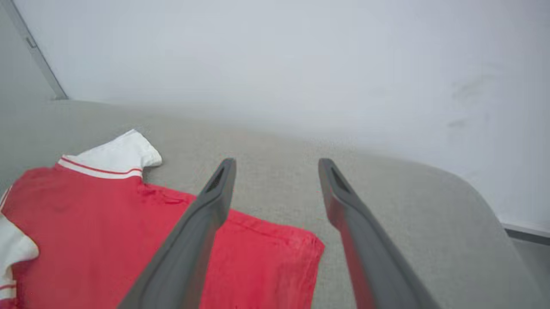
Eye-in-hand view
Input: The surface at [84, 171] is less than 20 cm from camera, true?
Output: No
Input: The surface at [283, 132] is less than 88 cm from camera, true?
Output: Yes
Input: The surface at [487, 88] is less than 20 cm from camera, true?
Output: No
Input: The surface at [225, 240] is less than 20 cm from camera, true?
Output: No
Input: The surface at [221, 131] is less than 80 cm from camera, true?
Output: Yes
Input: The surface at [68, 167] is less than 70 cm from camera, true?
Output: Yes
